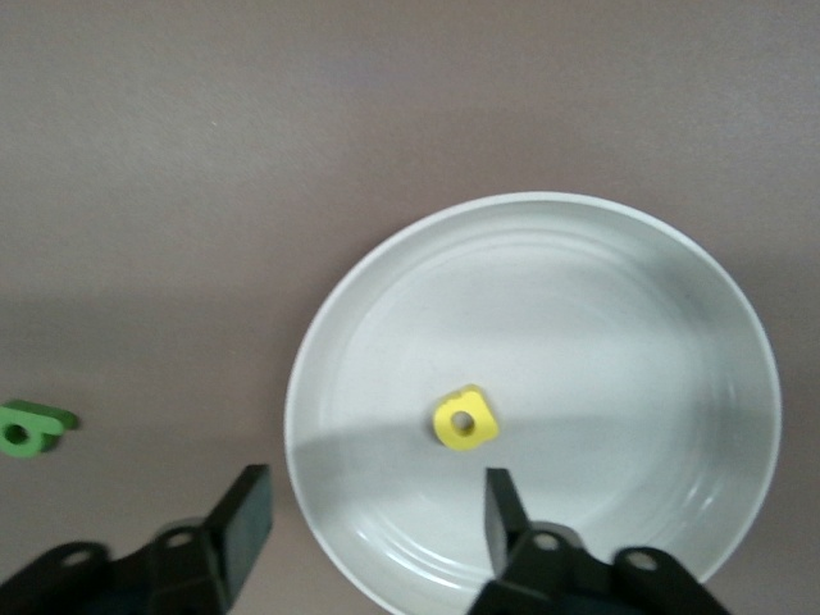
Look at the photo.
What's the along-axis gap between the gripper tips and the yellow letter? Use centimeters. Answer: 5.6 centimetres.
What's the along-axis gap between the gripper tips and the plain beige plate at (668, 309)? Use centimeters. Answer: 4.4 centimetres.
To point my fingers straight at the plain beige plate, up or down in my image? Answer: Up.
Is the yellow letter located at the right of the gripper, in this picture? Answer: Yes.
